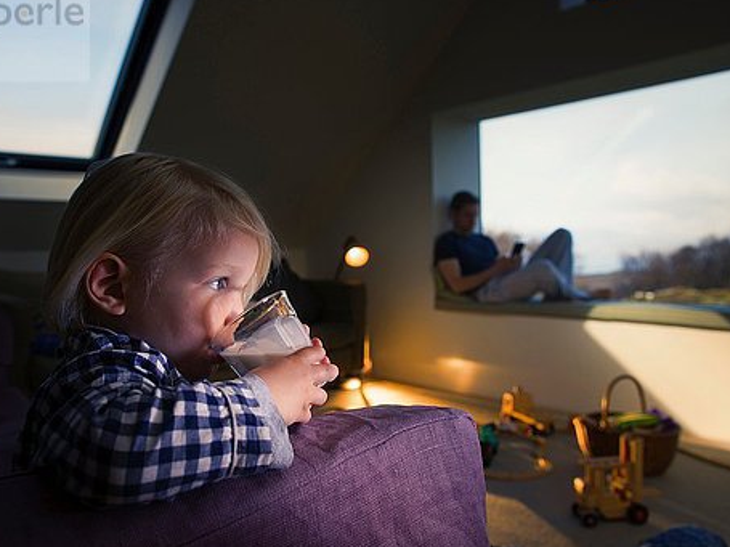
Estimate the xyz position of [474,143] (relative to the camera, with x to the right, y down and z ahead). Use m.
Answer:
(0.70, -0.84, 4.43)

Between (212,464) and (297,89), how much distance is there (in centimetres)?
358

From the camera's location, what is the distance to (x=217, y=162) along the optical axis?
4.12 m

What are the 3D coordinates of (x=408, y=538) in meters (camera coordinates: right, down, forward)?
(0.05, 0.28, 0.71)

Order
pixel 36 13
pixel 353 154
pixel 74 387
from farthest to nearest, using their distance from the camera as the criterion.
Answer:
1. pixel 353 154
2. pixel 36 13
3. pixel 74 387

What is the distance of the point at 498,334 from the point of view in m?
3.89

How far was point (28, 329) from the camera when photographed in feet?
9.49

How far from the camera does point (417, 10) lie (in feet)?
12.5

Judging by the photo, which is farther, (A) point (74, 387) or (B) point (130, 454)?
(A) point (74, 387)

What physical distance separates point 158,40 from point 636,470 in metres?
2.96

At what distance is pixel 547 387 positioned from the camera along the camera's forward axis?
12.1 ft

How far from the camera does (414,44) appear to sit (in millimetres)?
3986

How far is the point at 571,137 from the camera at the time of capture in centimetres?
415

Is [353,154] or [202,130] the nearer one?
[202,130]

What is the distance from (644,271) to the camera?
12.9ft

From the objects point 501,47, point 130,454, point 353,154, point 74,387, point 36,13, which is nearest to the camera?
point 130,454

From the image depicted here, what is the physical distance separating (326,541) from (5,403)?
5.97ft

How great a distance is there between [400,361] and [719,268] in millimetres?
1915

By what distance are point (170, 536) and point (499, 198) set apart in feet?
13.6

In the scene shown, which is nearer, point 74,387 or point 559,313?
point 74,387

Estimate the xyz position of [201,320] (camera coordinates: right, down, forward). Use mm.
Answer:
(-192, 54, 781)

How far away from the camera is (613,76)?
134 inches

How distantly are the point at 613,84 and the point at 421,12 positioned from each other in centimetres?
112
